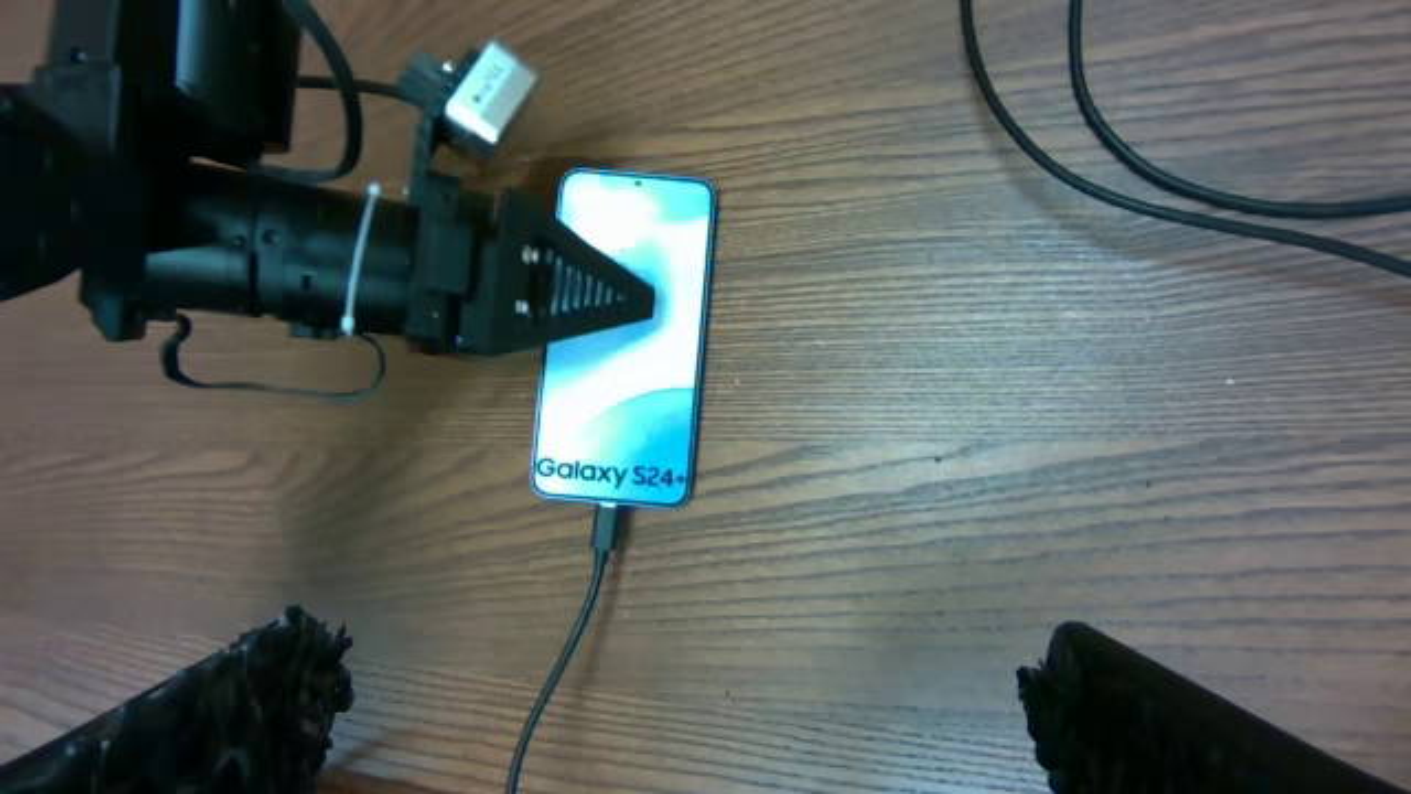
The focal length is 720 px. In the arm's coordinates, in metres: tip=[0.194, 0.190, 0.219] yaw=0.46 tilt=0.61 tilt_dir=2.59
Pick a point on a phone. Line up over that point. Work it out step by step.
Phone: at (620, 384)
Going straight down, the gripper lands at: (887, 516)
Error right in the picture ≈ -0.123 m
Error up in the picture ≈ 0.060 m
Picture right, in the arm's axes = (cos(yaw), sin(yaw)) = (cos(0.46), sin(0.46)) = (0.896, 0.444)
Picture up, in the arm's axes = (-sin(yaw), cos(yaw)) = (-0.444, 0.896)
Move = error right · picture right + error up · picture up = -0.123 · (0.896, 0.444) + 0.060 · (-0.444, 0.896) = (-0.137, -0.001) m
Goal = tip + move = (0.194, 0.190) + (-0.137, -0.001) = (0.057, 0.189) m
Length of the move = √((-0.137)² + (-0.001)²) = 0.137 m
Already lined up (within 0.02 m)? 0.137 ≥ 0.02, so no
